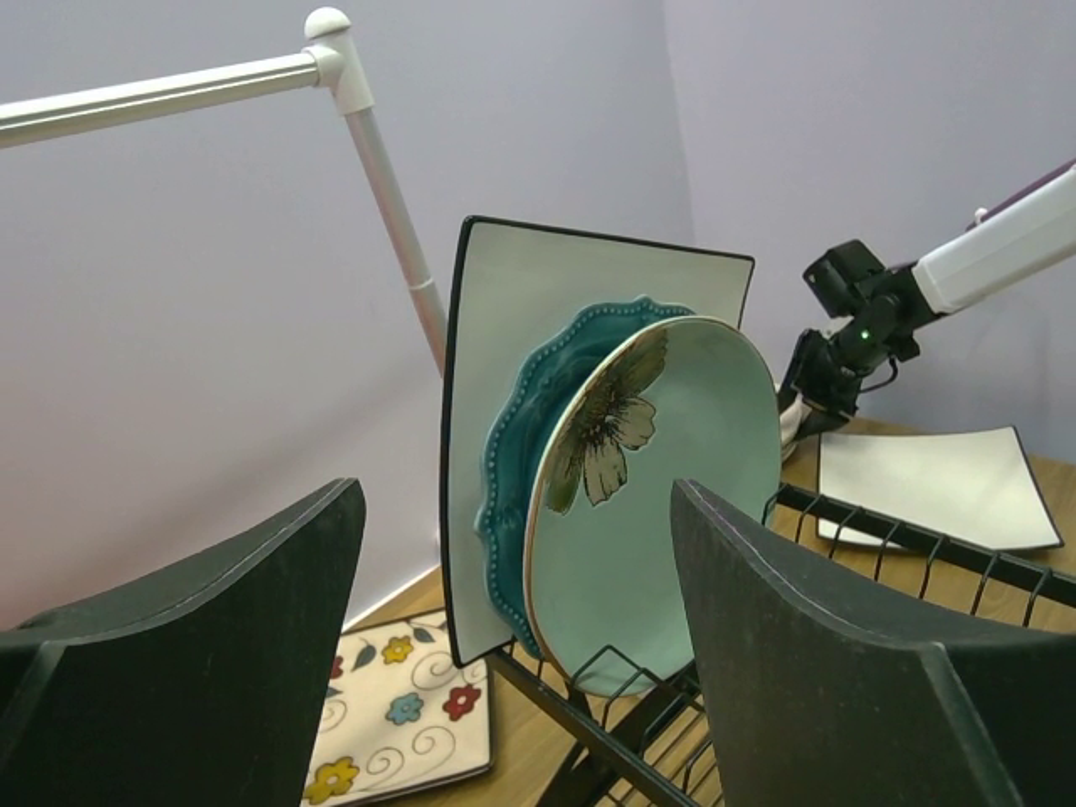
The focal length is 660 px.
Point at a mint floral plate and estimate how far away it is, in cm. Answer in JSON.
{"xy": [678, 404], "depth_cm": 34.6}
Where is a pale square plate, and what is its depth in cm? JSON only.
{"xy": [965, 486], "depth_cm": 70.3}
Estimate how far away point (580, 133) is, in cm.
84.1
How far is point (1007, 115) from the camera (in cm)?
67.5
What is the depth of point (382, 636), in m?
0.715
